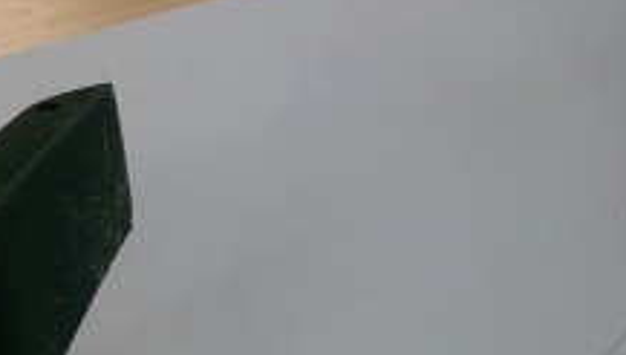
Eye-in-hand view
i need the depth for the surface at (287, 163)
(Unit: mm)
Answer: around 311 millimetres
i need the depth for the surface at (491, 272)
(Unit: mm)
Answer: around 289 millimetres
i need the depth for the surface at (226, 99)
(Unit: mm)
Answer: around 334 millimetres
